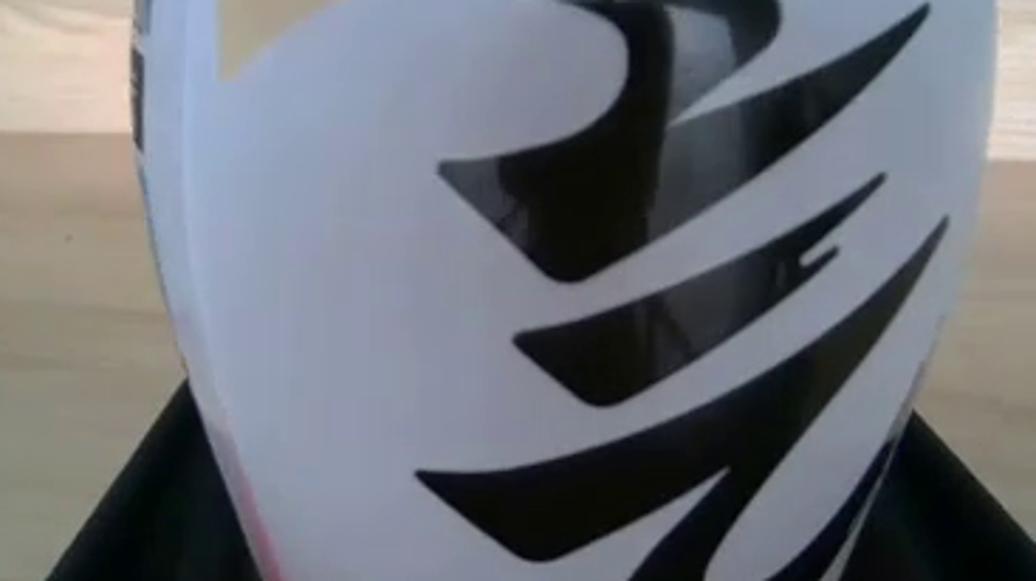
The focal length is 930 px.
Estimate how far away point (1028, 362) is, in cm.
33.9
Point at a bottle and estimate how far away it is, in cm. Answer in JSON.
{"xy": [563, 97], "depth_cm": 5.7}
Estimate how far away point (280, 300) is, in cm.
6.5
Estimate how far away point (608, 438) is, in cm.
6.6
